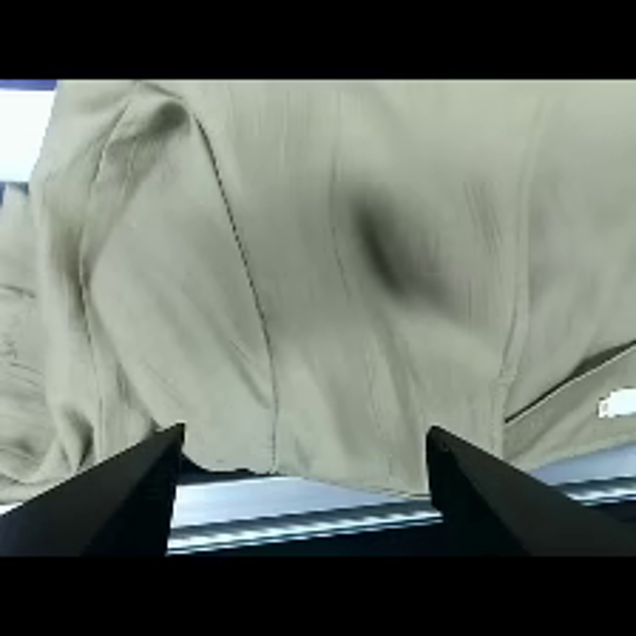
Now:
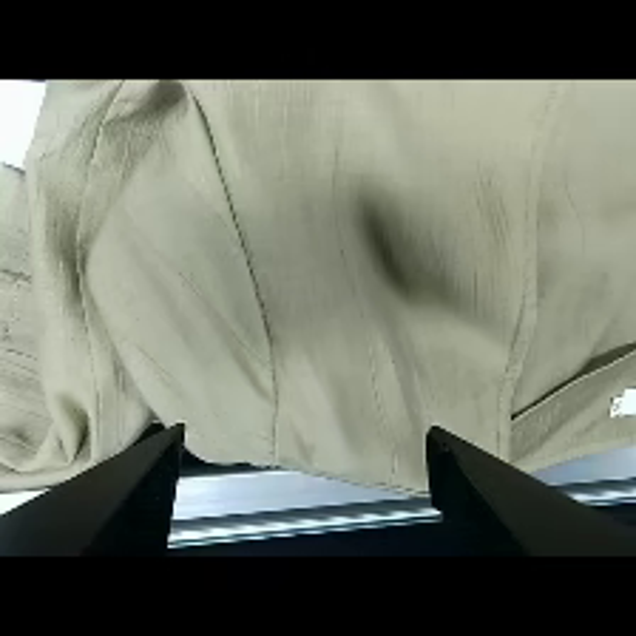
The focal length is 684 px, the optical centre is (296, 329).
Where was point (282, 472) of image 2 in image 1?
[282, 478]
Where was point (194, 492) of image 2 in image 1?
[196, 499]
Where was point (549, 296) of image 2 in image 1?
[540, 302]
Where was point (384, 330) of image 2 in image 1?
[381, 338]
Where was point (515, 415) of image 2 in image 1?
[509, 419]
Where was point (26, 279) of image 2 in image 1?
[31, 296]
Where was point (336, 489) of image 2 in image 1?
[335, 493]
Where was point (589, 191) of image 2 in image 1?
[577, 200]
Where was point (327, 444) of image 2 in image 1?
[327, 449]
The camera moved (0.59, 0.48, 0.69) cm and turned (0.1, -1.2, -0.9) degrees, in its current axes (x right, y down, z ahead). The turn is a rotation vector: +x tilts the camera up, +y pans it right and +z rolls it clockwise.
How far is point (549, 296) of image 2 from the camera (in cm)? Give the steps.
In image 1: (540, 302)
Lens distortion: small
Without the rotation = (540, 302) rotated by (-0.1, 1.2, 0.9) degrees = (557, 307)
Parallax in y = 307 - 296 = 11 px
Pixels from centre = 307 - 329 = -22 px
Depth = (focal length × move down - pixels from centre × move ahead) / parallax = (684 × 0.48 - (-22) × 0.69) / 11 = (328.32 - (-15.18)) / 11 = 343.5 / 11 = 31.2 cm
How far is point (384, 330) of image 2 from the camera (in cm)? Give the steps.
In image 1: (381, 338)
Lens distortion: small
Without the rotation = (381, 338) rotated by (-0.1, 1.2, 0.9) degrees = (395, 341)
Parallax in x = 395 - 384 = 11 px
Pixels from centre = 395 - 296 = 99 px
Depth = (focal length × move right - pixels from centre × move ahead) / parallax = (684 × 0.59 - 99 × 0.69) / 11 = (403.56 - 68.31) / 11 = 335.25 / 11 = 30.5 cm
